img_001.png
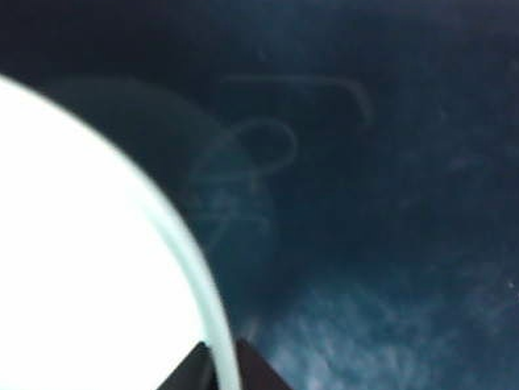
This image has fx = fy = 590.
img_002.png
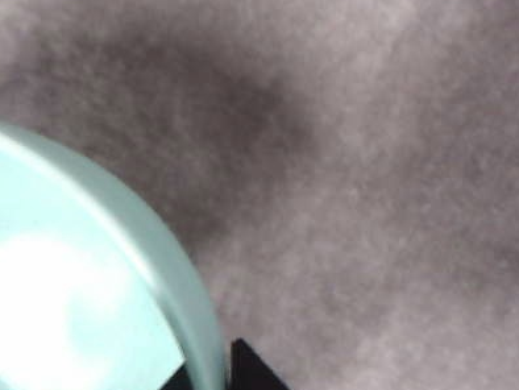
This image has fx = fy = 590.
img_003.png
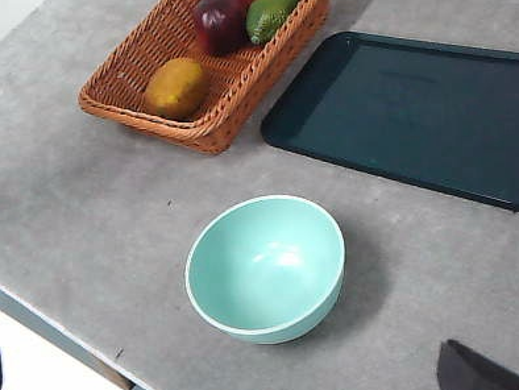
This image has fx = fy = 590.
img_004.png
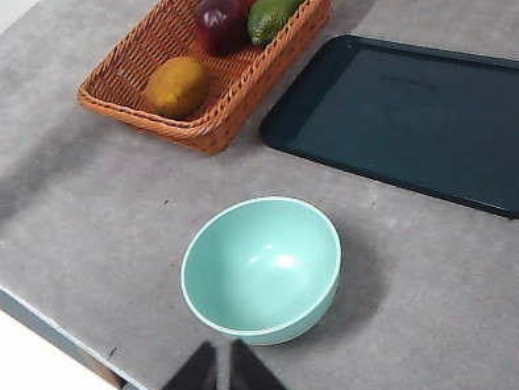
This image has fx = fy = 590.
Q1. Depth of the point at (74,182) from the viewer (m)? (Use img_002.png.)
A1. Approx. 0.088 m

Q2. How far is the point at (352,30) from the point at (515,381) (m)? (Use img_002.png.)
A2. Approx. 0.088 m

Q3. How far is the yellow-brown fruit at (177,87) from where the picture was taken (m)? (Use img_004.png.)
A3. Approx. 0.595 m

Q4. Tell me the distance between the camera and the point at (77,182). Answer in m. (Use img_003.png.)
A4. Approx. 0.633 m

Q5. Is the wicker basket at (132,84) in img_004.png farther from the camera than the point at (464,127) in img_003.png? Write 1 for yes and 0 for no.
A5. 1

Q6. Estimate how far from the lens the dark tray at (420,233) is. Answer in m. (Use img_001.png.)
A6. Approx. 0.139 m

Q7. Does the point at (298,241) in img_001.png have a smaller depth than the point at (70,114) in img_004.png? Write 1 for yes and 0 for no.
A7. 1

